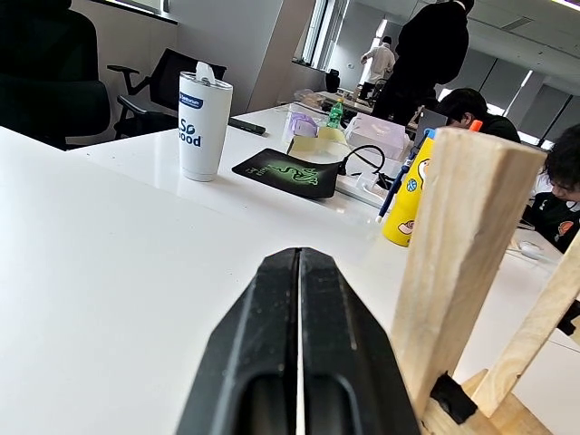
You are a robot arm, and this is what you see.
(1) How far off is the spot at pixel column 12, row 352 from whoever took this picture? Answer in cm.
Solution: 19.6 centimeters.
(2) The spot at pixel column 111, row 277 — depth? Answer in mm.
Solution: Maybe 277 millimeters.
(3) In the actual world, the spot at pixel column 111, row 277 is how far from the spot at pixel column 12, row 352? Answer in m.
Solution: That's roughly 0.094 meters.
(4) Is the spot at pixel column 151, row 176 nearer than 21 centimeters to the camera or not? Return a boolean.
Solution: False
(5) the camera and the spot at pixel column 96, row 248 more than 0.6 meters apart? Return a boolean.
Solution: False
